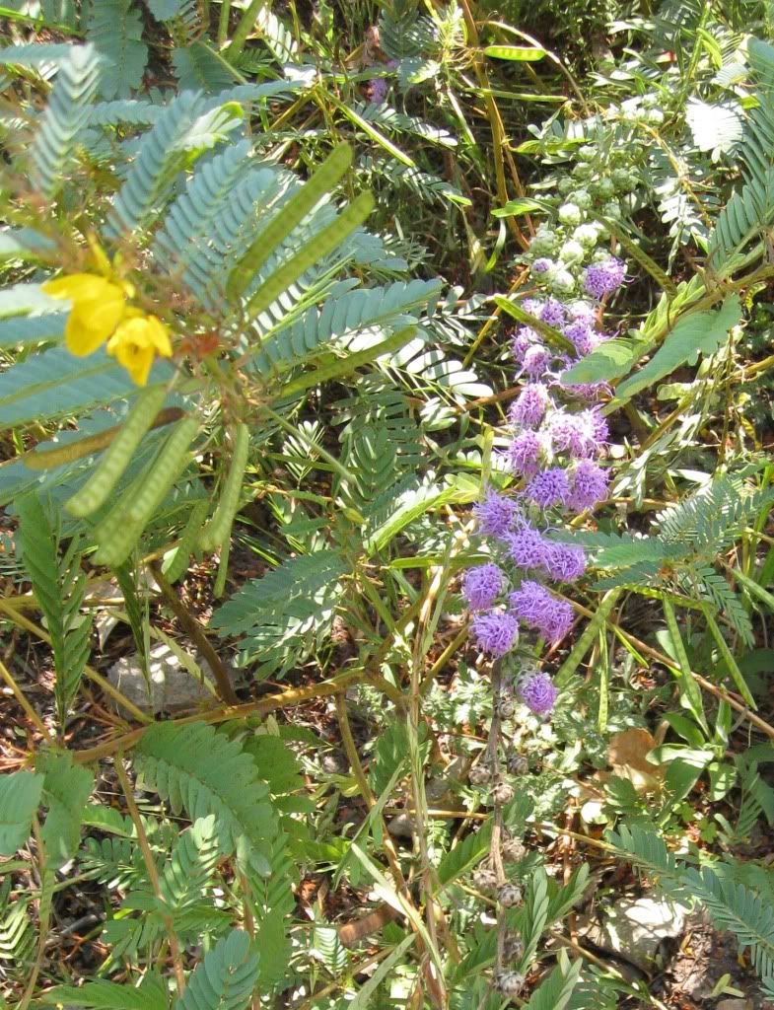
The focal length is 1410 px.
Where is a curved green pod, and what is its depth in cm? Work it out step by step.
Pixel: (144, 496)
Opposite edges: (99, 563), (197, 417)
Apparent size = sqrt((197 - 99)^2 + (563 - 417)^2) = 176 px
Actual size ≈ 4.8 cm
Distance from the camera = focal length * actual size / apparent size = 1410 * 4.8 / 176 = 38.5 cm
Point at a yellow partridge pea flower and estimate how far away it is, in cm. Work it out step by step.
Pixel: (110, 324)
Opposite edges: (48, 281), (170, 356)
Apparent size = sqrt((170 - 48)^2 + (356 - 281)^2) = 143 px
Actual size ≈ 3.7 cm
Distance from the camera = focal length * actual size / apparent size = 1410 * 3.7 / 143 = 36.5 cm
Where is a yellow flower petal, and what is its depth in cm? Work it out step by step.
Pixel: (89, 310)
Opposite edges: (82, 274), (95, 349)
Apparent size = sqrt((95 - 82)^2 + (349 - 274)^2) = 76 px
Actual size ≈ 2.0 cm
Distance from the camera = focal length * actual size / apparent size = 1410 * 2.0 / 76 = 37.1 cm
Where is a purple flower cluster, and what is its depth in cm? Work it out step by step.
Pixel: (543, 482)
Opposite edges: (523, 701), (592, 264)
Apparent size = sqrt((592 - 523)^2 + (701 - 264)^2) = 442 px
Actual size ≈ 18.6 cm
Distance from the camera = focal length * actual size / apparent size = 1410 * 18.6 / 442 = 59.3 cm
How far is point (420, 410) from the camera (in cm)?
75.6
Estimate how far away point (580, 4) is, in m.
0.83
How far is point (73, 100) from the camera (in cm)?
41.3
